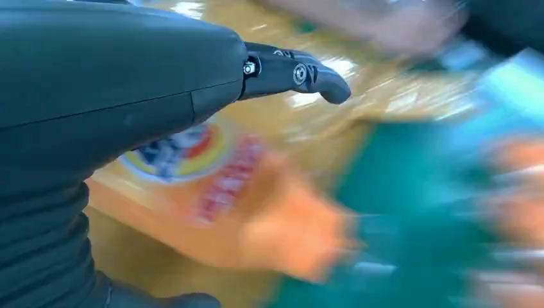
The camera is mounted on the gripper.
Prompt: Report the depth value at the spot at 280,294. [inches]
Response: ~7.5 inches

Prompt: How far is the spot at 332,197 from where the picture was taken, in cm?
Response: ~27.2 centimeters

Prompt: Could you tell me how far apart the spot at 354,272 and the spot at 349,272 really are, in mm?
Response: ~4 millimeters

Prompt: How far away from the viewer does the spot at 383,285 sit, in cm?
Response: ~22.0 centimeters

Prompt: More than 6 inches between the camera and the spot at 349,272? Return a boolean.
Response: True

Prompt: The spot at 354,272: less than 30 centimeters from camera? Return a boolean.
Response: True

